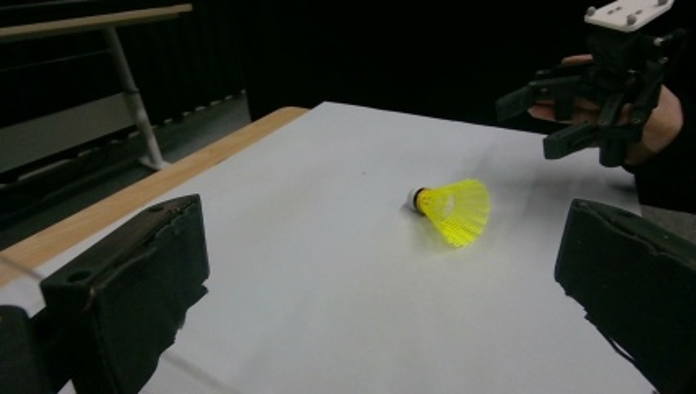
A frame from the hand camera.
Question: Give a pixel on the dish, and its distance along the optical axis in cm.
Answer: I don't see the dish anywhere in the frame.

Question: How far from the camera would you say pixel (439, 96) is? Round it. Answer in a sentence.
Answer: The estimated depth of pixel (439, 96) from the camera is 102 cm.

